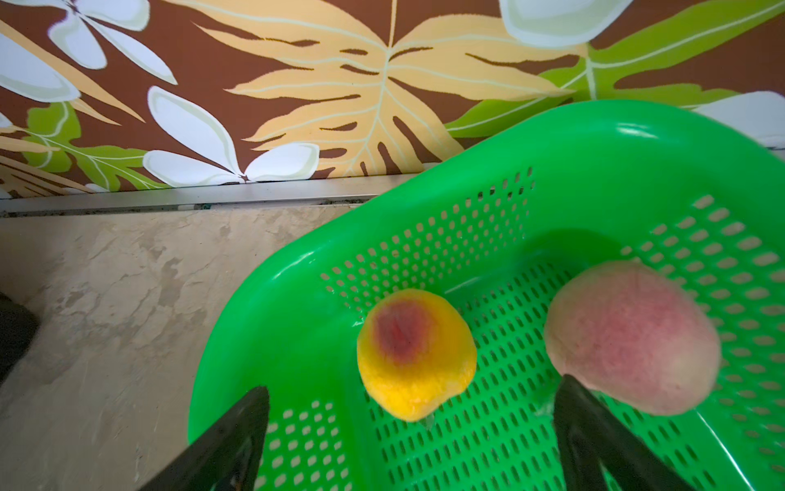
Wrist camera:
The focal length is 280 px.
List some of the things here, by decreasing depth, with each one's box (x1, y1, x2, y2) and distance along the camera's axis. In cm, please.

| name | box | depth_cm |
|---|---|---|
| green plastic basket | [189, 101, 785, 491] | 18.0 |
| yellow peach | [357, 289, 477, 422] | 14.3 |
| pink peach | [545, 261, 721, 415] | 12.5 |

